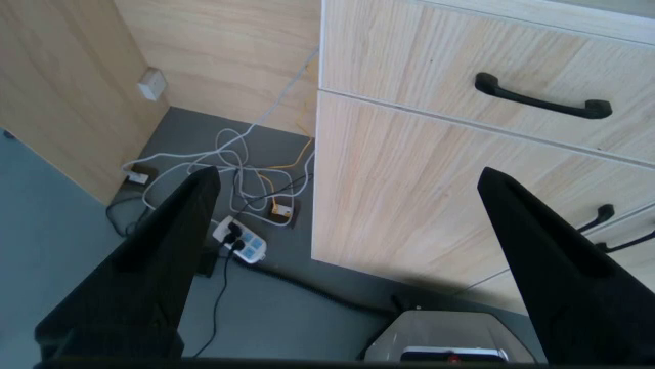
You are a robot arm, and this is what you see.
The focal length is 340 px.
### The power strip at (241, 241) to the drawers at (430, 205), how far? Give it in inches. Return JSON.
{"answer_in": 23.8}

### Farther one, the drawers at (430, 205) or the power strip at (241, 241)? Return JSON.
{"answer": "power strip"}

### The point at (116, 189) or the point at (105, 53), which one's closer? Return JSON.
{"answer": "point at (105, 53)"}

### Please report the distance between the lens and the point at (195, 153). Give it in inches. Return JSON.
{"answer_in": 43.0}

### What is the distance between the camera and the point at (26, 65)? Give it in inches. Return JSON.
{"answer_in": 27.8}

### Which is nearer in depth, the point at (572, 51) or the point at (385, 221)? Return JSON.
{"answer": "point at (572, 51)"}

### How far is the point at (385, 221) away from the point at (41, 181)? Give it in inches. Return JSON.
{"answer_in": 41.8}

